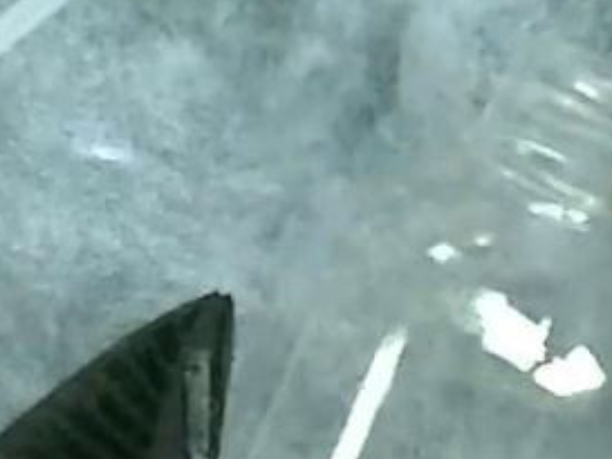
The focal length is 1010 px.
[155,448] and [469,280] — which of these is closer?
[155,448]

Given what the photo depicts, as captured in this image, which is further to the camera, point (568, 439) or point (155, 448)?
point (568, 439)

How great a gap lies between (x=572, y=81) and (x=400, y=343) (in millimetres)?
41

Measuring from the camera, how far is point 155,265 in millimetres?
130

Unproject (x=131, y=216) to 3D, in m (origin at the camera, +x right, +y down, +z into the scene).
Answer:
(-0.022, -0.002, 0.127)

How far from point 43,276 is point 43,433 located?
0.035 m

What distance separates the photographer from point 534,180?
126 mm

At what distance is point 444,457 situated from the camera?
0.466ft

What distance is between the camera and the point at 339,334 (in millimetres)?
134

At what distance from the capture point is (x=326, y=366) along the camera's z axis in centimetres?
13.6

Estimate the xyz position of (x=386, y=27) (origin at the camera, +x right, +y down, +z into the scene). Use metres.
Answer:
(0.010, -0.024, 0.118)

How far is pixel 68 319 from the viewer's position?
0.435ft

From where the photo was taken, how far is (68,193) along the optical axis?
0.126 m

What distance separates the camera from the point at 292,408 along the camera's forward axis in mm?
139

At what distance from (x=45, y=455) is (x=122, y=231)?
3.8cm

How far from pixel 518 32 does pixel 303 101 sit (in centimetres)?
2.7

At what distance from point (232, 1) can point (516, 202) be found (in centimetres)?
4.4

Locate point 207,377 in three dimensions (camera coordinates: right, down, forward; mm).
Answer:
(-11, 16, 111)

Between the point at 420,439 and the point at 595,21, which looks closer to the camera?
the point at 595,21

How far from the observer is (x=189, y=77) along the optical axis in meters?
0.121

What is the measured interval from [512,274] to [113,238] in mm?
51
